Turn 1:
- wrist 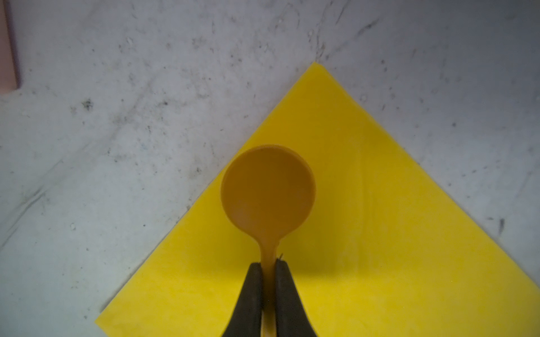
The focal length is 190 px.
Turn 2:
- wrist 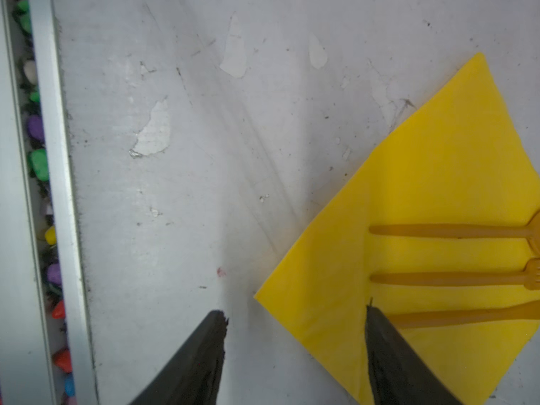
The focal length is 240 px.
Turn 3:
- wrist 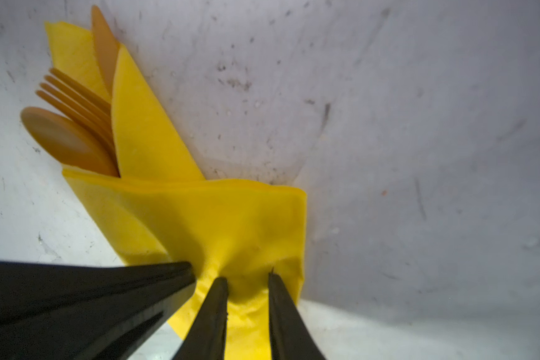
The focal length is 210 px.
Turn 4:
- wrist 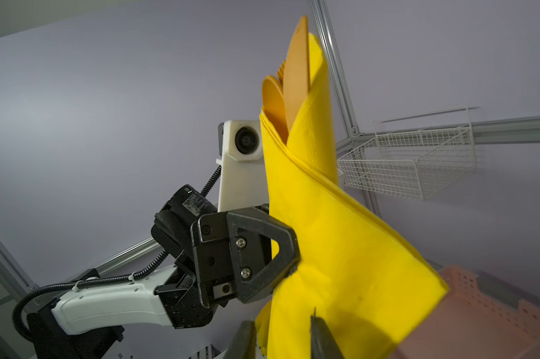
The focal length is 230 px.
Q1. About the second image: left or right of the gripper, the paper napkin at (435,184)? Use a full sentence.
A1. To line up with the paper napkin at (435,184), the gripper must shift right.

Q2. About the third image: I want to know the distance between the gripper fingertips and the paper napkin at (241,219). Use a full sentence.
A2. The paper napkin at (241,219) lies roughly 32 millimeters from the fingertips.

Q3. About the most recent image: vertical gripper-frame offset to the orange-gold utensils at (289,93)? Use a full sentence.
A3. In end-effector coordinates, the vertical delta from the gripper's pointing axis to the orange-gold utensils at (289,93) is 79 millimeters up.

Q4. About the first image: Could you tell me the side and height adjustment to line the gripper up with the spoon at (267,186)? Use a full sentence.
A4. Depth aside, aligning with the spoon at (267,186) needs a move of 2 millimeters to the right and 43 millimeters up.

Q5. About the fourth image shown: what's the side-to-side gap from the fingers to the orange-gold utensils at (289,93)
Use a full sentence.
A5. The off-center distance of the orange-gold utensils at (289,93) from the gripper centerline is 7 millimeters to the right.

